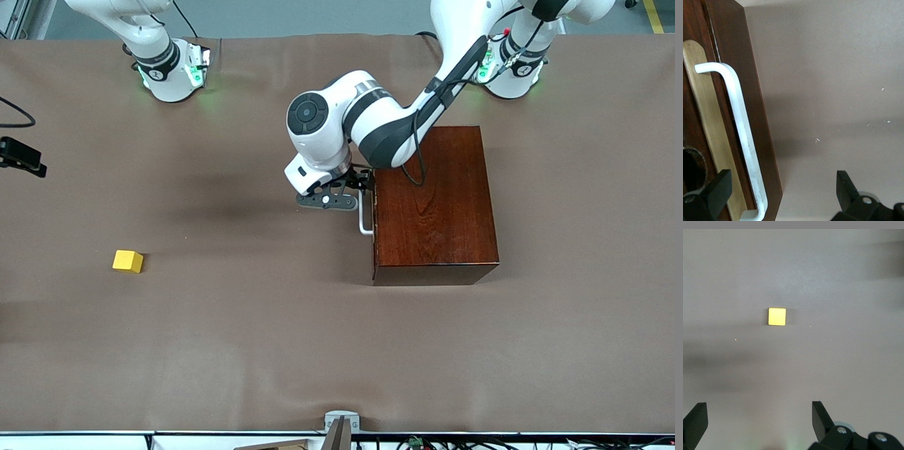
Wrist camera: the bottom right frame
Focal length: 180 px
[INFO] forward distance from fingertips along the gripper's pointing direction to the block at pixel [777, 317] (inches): 15
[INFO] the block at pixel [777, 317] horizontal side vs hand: right
